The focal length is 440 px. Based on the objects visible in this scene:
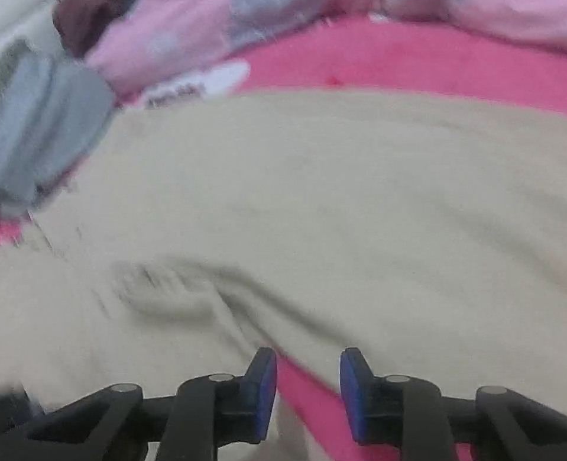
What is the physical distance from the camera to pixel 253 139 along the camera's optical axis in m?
0.356

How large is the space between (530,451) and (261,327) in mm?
157

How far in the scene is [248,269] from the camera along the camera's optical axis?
23.0 cm

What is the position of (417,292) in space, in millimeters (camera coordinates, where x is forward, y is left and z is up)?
(191, -60, -27)

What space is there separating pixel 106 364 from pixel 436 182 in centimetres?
21.7

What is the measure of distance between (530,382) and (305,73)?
38.8cm

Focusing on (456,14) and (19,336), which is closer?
(19,336)

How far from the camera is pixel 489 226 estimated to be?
0.699ft

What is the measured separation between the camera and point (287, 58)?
19.80 inches

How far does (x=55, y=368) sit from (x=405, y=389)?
9.30 inches

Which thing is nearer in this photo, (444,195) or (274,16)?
(444,195)

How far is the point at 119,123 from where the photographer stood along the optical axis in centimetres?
50.5

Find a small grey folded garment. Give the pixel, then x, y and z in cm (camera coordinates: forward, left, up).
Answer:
(25,140), at (53.9, 36.1, 13.0)

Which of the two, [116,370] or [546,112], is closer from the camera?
[116,370]

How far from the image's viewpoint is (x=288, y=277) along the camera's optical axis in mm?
220

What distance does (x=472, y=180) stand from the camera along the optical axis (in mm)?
243

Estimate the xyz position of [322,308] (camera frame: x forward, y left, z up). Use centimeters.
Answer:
(19.9, -1.8, -3.5)

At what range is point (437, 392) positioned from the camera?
0.287 feet
